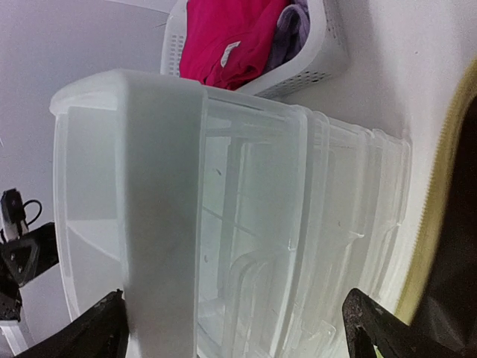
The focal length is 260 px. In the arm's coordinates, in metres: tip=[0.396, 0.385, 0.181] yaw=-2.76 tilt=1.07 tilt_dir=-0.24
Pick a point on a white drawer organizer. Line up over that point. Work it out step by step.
White drawer organizer: at (151, 204)
Spot straight below the gripper: (401, 242)
Gap right in the picture ≈ -0.004 m
Gap up in the picture ≈ 0.043 m
Picture right, in the arm's axes = (cos(yaw), sin(yaw)) = (cos(-2.76), sin(-2.76)) = (-0.928, -0.372)
Picture up, in the arm's axes = (-sin(yaw), cos(yaw)) = (0.372, -0.928)
Move = gap right · picture right + gap up · picture up = -0.004 · (-0.928, -0.372) + 0.043 · (0.372, -0.928) = (0.020, -0.038) m
Target = tip + move = (0.396, 0.385) + (0.020, -0.038) = (0.416, 0.347) m
Length of the move = √(0.020² + (-0.038)²) = 0.043 m
Lined up already (within 0.02 m)? 0.043 ≥ 0.02, so no
